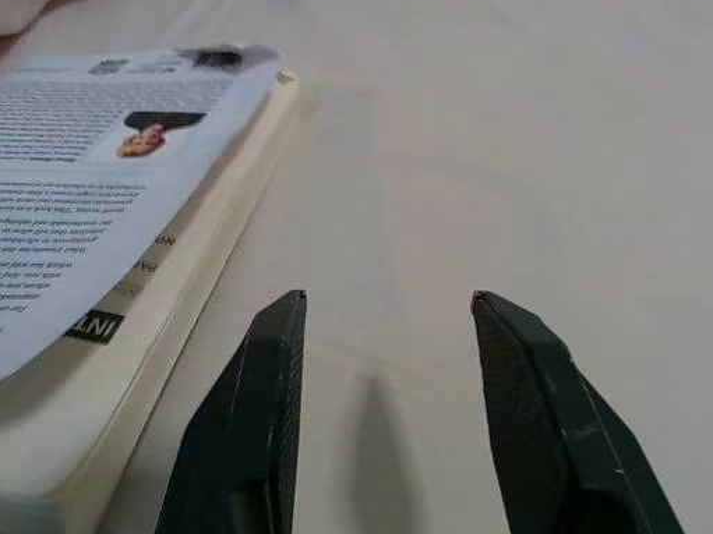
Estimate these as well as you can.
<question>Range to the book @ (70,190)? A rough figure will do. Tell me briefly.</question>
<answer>18 cm, roughly.</answer>
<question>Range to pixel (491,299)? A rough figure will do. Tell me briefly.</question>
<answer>11 cm, roughly.</answer>
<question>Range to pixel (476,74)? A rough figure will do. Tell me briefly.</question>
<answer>26 cm, roughly.</answer>
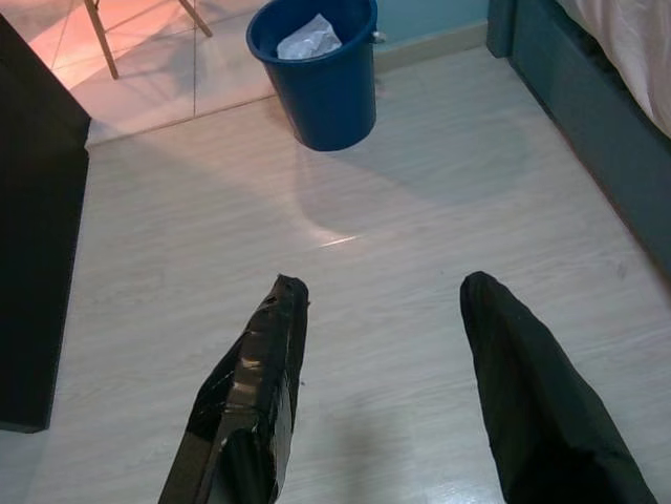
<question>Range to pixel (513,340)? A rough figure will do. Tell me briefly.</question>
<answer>8 cm, roughly.</answer>
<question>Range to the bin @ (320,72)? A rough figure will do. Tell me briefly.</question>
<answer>88 cm, roughly.</answer>
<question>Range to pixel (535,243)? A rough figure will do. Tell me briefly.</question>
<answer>86 cm, roughly.</answer>
